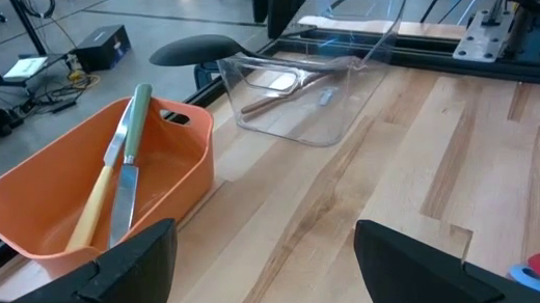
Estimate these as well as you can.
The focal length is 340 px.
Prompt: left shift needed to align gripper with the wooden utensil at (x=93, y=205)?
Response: yes

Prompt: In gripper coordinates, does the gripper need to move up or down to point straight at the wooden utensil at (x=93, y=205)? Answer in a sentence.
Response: The gripper should go down.

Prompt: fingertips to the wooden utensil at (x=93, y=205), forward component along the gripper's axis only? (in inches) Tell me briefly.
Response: The wooden utensil at (x=93, y=205): 8.0 inches.

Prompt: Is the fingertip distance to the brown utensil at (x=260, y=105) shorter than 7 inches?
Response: no

